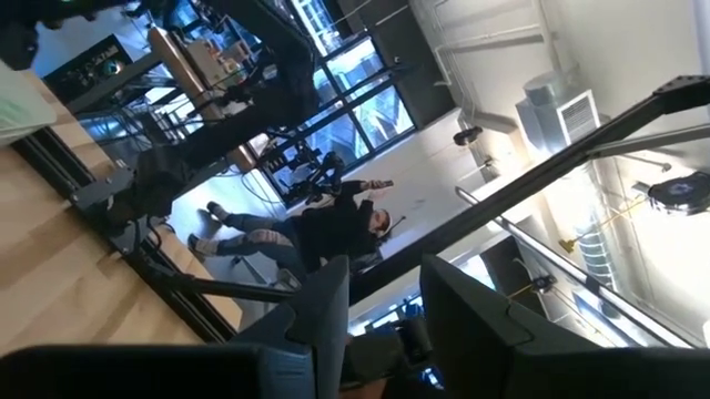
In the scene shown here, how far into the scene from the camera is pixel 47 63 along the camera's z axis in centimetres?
224.7

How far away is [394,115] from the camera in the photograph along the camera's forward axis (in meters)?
4.731

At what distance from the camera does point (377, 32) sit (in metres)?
4.653

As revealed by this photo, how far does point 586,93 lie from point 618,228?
1349mm

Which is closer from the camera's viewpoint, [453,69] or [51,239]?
[51,239]

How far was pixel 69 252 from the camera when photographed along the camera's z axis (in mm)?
514

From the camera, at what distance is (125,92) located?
7.042 feet

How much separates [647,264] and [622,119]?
3.144m

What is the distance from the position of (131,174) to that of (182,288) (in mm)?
236

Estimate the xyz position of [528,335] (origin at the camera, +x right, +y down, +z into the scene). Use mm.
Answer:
(29, 22, 61)

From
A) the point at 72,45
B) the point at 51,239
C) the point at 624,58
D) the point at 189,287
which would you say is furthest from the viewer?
the point at 72,45

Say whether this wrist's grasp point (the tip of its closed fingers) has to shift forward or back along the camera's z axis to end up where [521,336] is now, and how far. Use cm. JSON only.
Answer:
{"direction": "back", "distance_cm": 4.9}

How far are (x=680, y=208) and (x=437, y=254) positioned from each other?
2.187 metres

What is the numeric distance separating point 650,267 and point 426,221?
2.376 metres

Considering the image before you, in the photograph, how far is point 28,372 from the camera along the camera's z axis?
3.4cm

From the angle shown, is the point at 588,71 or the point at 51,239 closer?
the point at 51,239

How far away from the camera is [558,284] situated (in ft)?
15.419

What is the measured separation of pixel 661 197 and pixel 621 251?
1333 mm

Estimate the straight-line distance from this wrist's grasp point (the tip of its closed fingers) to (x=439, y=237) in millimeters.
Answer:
600

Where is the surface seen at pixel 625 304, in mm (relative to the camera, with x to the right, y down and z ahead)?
(1799, 681, 2388)

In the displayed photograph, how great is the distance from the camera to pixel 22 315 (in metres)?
0.407

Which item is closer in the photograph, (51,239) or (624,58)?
(51,239)

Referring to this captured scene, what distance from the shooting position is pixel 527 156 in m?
3.834

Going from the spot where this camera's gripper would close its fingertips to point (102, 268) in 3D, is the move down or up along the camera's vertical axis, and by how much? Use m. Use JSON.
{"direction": "down", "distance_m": 0.083}

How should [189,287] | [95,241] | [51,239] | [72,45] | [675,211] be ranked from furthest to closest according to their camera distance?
[72,45] → [675,211] → [189,287] → [95,241] → [51,239]

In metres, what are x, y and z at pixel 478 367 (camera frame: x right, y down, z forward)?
(0.023, 0.032, 0.068)

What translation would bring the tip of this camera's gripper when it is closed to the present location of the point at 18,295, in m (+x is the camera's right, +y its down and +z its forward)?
(-0.406, 0.089, 0.306)
